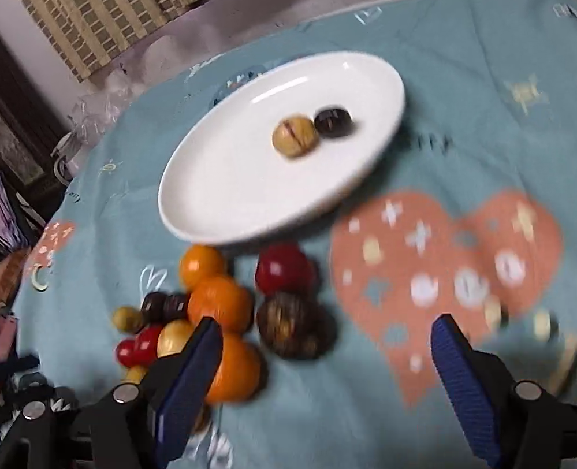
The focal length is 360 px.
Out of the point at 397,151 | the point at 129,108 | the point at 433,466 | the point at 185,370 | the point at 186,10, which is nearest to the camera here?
the point at 185,370

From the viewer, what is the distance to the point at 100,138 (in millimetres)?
1128

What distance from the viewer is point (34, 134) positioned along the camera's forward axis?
127.5 cm

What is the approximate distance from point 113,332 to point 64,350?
0.102 metres

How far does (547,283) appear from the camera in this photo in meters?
0.151

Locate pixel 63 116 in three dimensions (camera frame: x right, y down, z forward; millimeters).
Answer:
(-1133, -567, 1439)

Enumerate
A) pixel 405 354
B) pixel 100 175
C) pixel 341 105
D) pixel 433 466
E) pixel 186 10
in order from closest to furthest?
pixel 433 466, pixel 405 354, pixel 341 105, pixel 100 175, pixel 186 10

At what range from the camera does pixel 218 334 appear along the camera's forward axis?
0.109m

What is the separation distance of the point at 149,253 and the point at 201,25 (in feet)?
3.252

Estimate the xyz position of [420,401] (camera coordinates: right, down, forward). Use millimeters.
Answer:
(66, 86, 159)

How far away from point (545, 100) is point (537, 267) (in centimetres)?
15.1

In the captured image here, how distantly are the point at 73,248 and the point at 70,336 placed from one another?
0.522 ft

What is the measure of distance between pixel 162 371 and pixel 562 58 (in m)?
0.372

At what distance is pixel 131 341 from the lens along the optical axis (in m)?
0.265

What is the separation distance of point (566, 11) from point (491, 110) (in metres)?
0.222

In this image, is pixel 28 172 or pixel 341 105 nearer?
pixel 341 105

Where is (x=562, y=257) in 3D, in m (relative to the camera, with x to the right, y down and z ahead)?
(0.148, 0.014, 0.151)

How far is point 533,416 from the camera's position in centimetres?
5.6

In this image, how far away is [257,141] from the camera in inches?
14.52

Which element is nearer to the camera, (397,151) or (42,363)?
(397,151)

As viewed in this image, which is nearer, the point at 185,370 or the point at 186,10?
the point at 185,370

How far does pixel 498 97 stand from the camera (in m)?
0.239

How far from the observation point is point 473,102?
249 mm
